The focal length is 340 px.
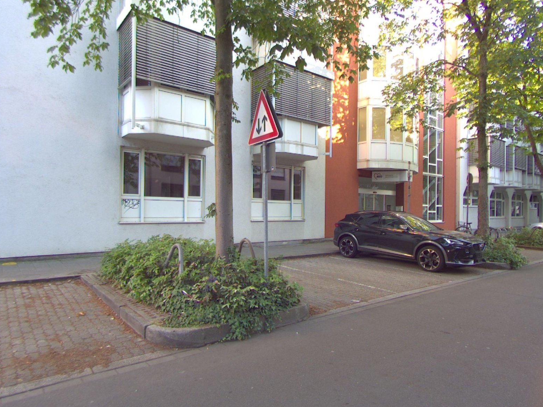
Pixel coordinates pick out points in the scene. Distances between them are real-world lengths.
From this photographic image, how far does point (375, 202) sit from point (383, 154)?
4979 millimetres

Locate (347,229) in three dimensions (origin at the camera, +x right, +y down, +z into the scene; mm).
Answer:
(2470, 819, 11384)

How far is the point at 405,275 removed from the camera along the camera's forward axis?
8328 mm

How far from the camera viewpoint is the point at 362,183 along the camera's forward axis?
2186 cm

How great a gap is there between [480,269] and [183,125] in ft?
29.6

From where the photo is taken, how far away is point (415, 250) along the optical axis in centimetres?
971

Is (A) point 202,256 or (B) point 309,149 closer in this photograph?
(A) point 202,256

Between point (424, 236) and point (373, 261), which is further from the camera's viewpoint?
point (373, 261)

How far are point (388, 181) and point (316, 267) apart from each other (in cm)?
1311

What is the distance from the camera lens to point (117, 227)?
9.46m

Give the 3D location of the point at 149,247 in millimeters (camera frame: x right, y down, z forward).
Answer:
(-2112, 738, 5795)

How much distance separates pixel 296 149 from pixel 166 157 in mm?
5623

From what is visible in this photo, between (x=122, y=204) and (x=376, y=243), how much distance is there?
7.61m

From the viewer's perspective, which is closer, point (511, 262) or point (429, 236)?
point (429, 236)

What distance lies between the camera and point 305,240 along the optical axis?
14381 millimetres

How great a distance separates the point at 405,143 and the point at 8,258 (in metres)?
16.5

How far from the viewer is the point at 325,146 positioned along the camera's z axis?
15.6 meters

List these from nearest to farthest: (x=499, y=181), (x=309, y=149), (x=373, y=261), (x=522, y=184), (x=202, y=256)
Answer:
(x=202, y=256), (x=373, y=261), (x=309, y=149), (x=499, y=181), (x=522, y=184)

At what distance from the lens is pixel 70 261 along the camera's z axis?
819 cm

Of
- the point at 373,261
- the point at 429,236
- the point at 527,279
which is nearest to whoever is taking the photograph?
the point at 527,279

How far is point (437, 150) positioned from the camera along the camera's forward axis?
2315 cm

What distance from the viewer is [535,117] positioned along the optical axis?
1686 centimetres

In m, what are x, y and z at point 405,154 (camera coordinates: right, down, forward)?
(6.54, -2.31, 17.34)
